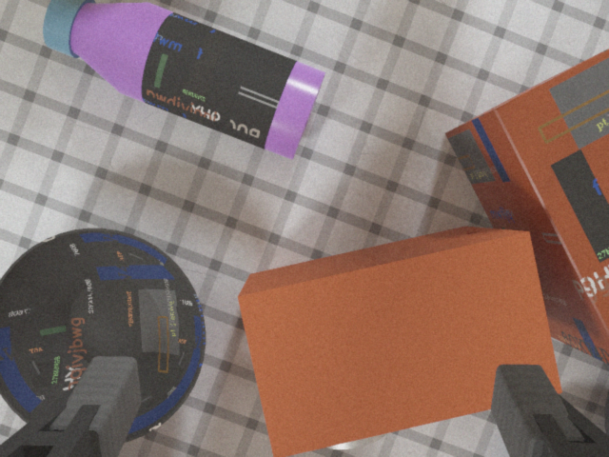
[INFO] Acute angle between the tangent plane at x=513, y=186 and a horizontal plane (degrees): 90
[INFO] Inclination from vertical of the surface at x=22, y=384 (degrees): 34
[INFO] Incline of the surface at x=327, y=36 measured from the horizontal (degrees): 0
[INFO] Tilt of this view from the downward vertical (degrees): 3
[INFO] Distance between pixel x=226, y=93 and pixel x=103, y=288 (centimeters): 12.7
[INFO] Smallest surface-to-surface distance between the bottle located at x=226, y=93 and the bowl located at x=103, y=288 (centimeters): 6.3
